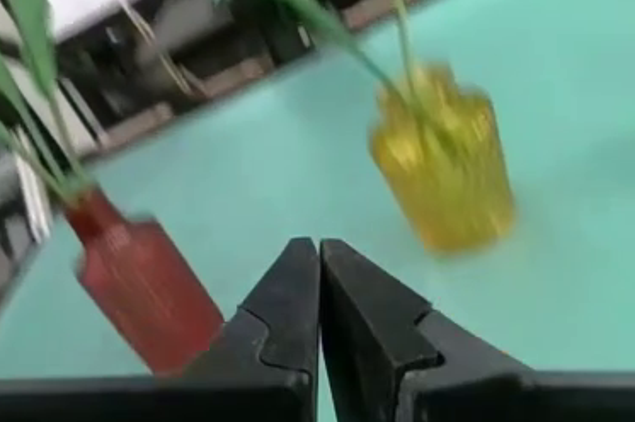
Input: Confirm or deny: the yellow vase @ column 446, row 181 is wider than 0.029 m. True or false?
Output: true
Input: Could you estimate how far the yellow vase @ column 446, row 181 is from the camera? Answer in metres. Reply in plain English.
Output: Estimated at 0.297 m.
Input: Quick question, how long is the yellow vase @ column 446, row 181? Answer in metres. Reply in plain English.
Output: About 0.108 m.
